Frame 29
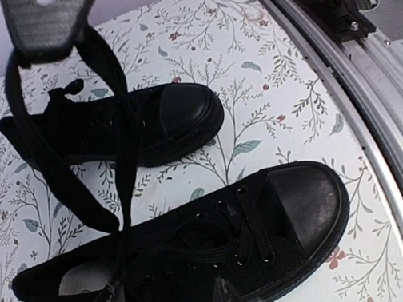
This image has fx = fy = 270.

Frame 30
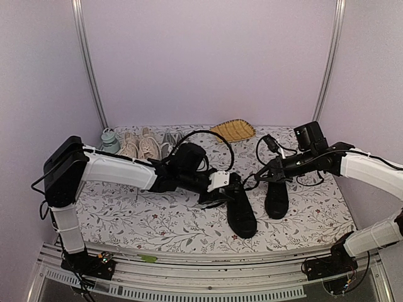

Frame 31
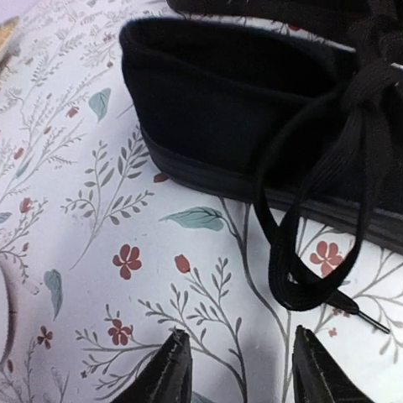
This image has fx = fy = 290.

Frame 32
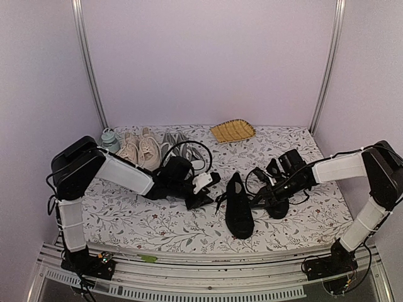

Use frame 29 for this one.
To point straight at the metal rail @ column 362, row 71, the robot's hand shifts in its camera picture up.
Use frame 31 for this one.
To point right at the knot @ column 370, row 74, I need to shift 4.0 centimeters to the right and 8.8 centimeters up.
